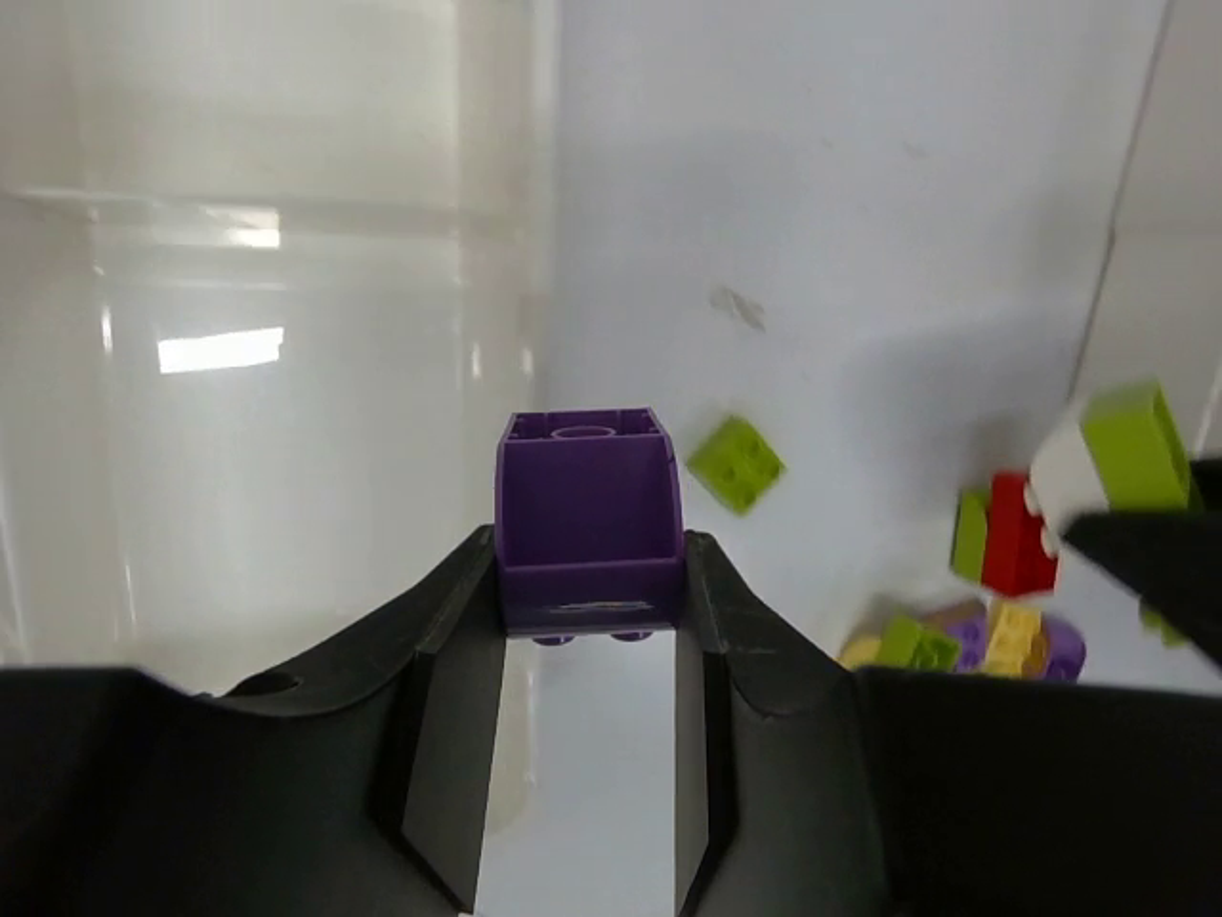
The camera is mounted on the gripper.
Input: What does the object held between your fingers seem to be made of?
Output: It seems to be made of hard plastic.
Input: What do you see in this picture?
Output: My black gripper is holding a purple toy brick near a glossy whitish bin, with green, red, yellow, white and purple pieces on the pale surface to the right.
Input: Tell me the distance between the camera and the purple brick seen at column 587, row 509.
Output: approximately 13.9 cm
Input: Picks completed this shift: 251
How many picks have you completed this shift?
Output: 251 picks
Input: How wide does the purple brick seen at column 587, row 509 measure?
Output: approximately 3.4 cm
